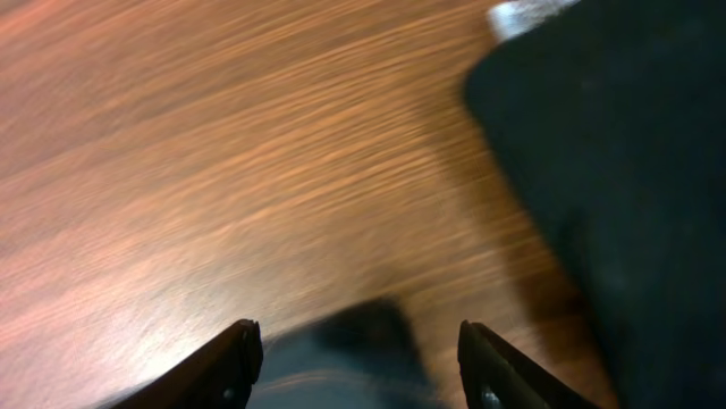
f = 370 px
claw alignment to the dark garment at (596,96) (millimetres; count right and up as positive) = [+83, +52]
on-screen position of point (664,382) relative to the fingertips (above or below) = below
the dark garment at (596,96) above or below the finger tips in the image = above
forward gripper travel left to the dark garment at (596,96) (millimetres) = 61
